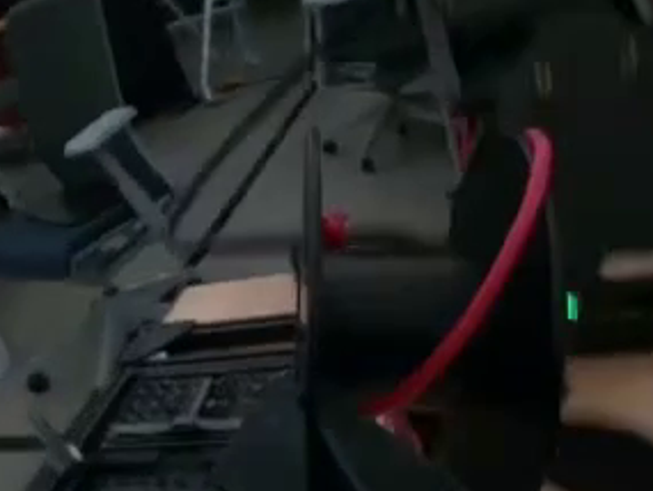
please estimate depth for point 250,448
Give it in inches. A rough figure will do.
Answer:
About 3in from the camera.
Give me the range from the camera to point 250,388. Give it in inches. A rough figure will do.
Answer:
I'd say 23in.
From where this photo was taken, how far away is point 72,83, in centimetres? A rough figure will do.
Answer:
Somewhere near 206cm.
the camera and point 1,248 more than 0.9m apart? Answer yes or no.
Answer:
Yes
